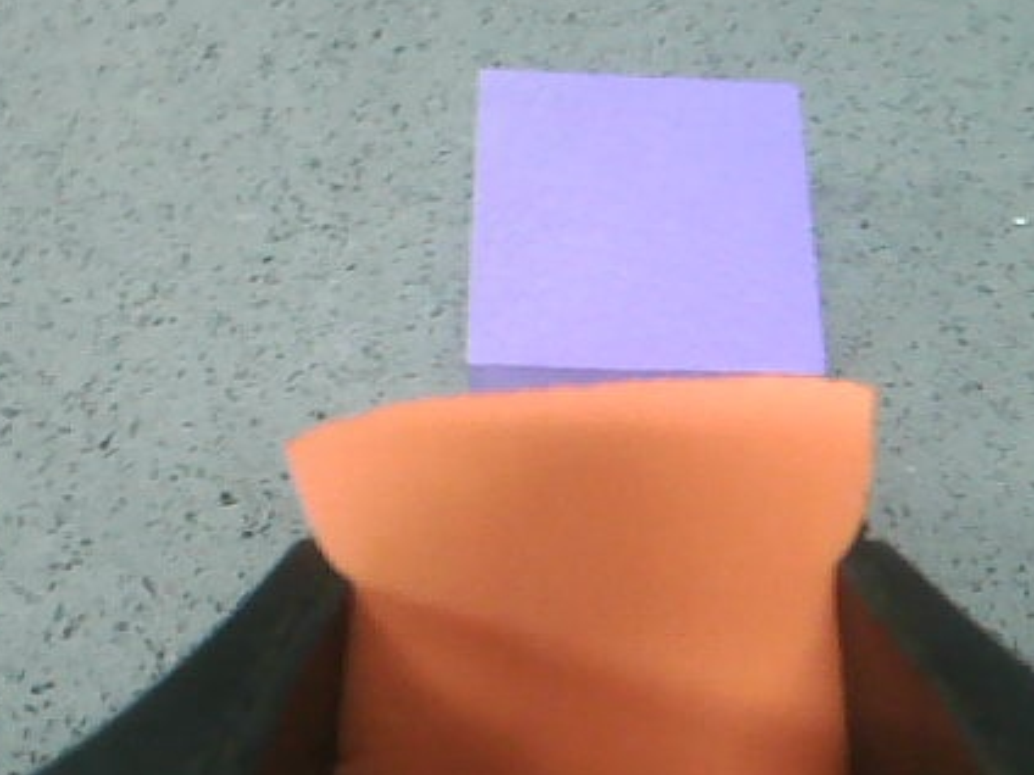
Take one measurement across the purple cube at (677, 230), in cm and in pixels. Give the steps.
Actual size ≈ 5.9 cm
Edge pixels: (474, 230), (810, 230)
Size in the image = 810 - 474 = 336 px
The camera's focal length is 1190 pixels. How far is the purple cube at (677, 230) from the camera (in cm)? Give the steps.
Distance = focal length * actual size / size in the image = 1190 * 5.9 / 336 = 20.9 cm
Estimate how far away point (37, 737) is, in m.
0.221
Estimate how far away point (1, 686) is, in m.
0.225
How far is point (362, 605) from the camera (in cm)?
10.9
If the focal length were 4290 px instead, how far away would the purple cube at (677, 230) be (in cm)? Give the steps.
Distance = focal length * actual size / size in the image = 4290 * 5.9 / 336 = 75.3 cm
